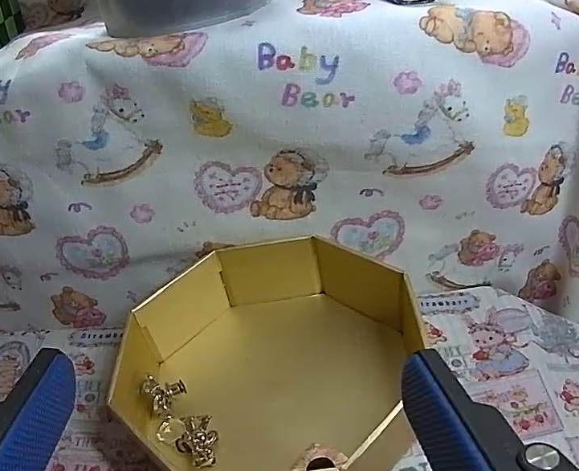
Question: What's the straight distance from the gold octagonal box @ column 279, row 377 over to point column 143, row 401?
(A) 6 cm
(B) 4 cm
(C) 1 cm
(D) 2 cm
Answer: A

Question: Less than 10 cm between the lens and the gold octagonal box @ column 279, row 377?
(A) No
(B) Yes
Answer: A

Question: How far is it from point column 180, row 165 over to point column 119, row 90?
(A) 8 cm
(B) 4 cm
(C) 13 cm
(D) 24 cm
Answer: B

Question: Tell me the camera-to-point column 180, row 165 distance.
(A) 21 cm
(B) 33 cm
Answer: A

